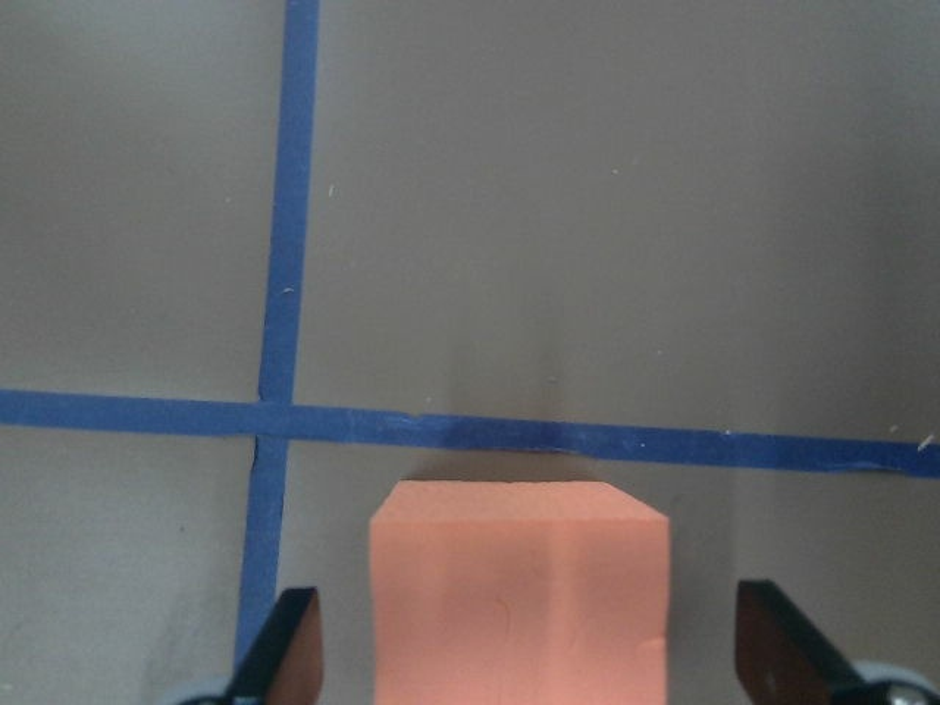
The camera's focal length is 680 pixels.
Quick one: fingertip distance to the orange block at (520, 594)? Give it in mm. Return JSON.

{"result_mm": 30}

